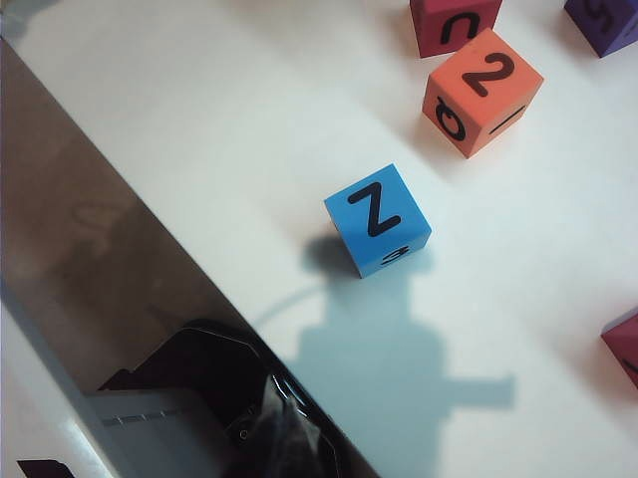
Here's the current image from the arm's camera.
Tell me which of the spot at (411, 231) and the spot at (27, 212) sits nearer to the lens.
The spot at (411, 231) is in front.
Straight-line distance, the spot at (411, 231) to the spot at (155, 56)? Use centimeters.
Roughly 26.6cm in a straight line.
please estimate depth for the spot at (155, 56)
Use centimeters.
Roughly 38.0cm.
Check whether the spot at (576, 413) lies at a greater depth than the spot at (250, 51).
No
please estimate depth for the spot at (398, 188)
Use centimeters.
Its depth is about 28.1cm.
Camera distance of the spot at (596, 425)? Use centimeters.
Roughly 28.5cm from the viewpoint.
